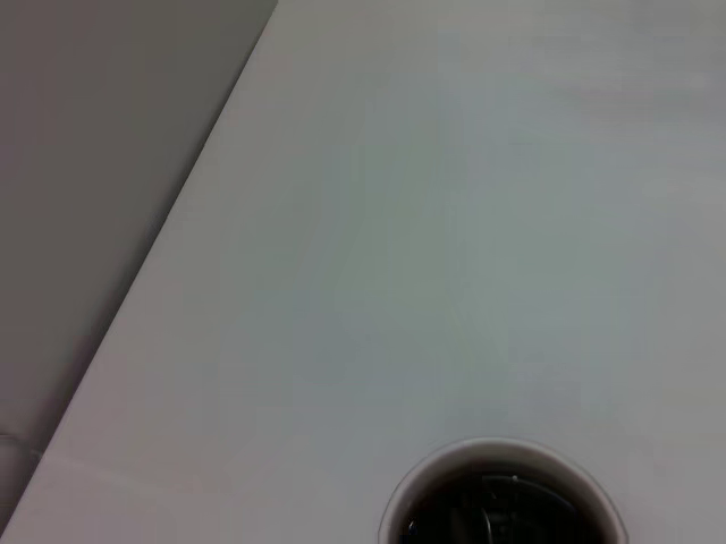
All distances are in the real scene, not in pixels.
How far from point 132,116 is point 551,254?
0.251 m

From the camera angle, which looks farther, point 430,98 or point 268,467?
point 430,98

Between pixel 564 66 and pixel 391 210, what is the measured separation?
0.155 metres

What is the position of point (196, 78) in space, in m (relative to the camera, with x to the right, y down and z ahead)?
(-0.105, -0.130, 0.460)

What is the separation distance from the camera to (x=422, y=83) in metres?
0.468

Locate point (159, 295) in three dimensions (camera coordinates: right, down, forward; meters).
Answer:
(-0.116, 0.012, 0.411)

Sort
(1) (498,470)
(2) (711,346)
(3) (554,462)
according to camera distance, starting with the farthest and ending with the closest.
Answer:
(2) (711,346) → (1) (498,470) → (3) (554,462)

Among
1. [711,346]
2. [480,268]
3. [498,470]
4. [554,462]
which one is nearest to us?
[554,462]

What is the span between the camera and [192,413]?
366mm

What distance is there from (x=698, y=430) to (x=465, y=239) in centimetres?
15.1

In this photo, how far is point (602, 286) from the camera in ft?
1.191

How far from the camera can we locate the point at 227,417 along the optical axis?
1.185 feet

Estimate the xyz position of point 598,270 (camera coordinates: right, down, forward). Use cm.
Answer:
(12.9, -0.2, 36.9)

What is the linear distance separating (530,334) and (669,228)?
0.099 meters

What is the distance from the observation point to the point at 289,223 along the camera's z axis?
0.423 metres

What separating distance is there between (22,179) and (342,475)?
20.9 cm

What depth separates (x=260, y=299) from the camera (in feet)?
1.302

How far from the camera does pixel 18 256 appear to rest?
341 millimetres

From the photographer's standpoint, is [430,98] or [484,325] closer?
[484,325]

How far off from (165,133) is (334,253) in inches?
5.33

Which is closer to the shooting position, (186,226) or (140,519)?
(140,519)

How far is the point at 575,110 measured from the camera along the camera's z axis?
431mm

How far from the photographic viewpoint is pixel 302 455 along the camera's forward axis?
0.343 meters
